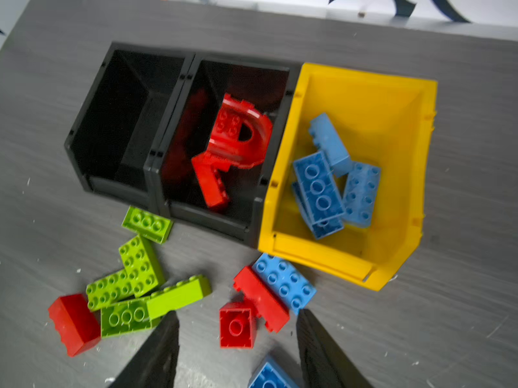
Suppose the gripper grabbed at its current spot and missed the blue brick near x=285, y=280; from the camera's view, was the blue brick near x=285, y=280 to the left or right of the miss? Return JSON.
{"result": "right"}
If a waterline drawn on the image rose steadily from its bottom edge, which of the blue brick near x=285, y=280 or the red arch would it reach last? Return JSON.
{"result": "the red arch"}
